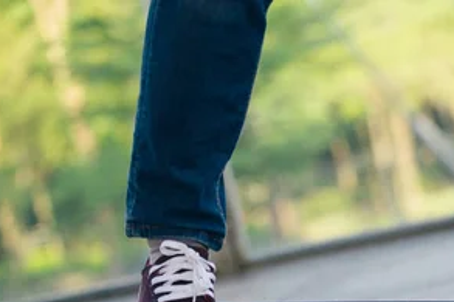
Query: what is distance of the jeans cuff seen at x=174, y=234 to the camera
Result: 2.0 meters
